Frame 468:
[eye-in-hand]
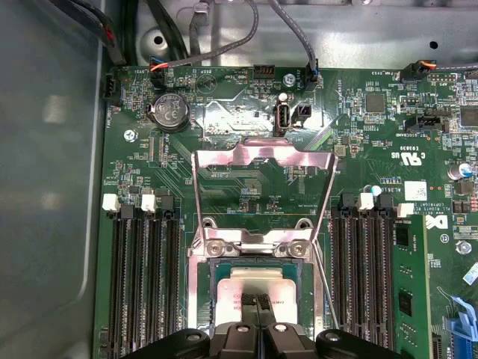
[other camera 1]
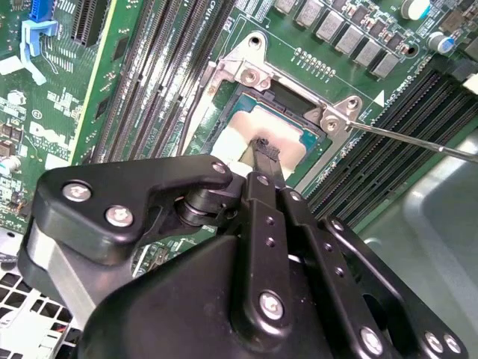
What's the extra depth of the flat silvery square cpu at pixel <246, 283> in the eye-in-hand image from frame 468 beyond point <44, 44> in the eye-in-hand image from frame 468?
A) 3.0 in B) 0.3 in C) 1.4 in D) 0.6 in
C) 1.4 in
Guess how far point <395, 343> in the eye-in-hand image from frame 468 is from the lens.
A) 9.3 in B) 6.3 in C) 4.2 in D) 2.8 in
B) 6.3 in
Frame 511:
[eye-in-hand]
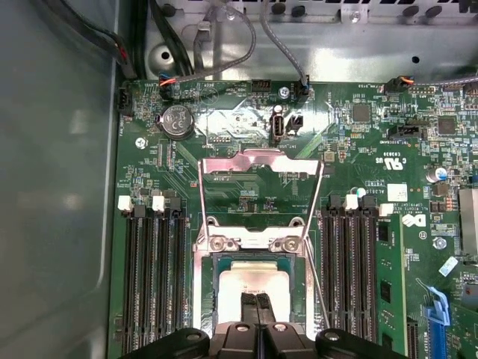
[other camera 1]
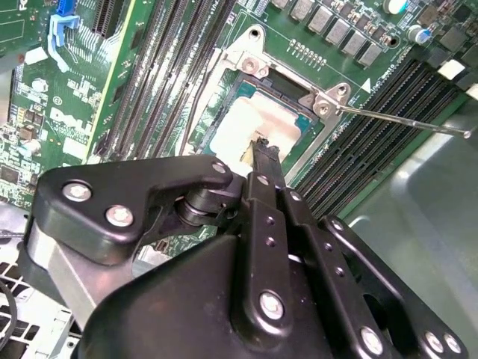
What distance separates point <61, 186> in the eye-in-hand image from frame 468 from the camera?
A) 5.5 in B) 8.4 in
A) 5.5 in
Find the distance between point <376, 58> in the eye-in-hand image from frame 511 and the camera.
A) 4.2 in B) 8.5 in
B) 8.5 in
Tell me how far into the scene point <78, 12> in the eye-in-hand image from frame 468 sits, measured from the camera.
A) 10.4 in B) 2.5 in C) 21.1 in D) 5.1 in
D) 5.1 in
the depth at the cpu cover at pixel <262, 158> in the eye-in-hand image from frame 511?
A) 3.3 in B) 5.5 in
B) 5.5 in
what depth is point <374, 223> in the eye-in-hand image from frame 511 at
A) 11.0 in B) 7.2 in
B) 7.2 in
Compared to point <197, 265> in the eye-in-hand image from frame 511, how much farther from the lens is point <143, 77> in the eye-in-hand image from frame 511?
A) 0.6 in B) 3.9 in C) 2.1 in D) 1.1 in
D) 1.1 in
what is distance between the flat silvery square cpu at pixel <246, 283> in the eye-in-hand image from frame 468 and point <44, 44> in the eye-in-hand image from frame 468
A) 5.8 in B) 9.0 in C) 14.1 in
A) 5.8 in
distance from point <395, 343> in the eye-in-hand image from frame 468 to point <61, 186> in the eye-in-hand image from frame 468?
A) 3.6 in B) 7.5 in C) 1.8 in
B) 7.5 in
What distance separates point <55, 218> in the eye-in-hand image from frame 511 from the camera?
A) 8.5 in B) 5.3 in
B) 5.3 in
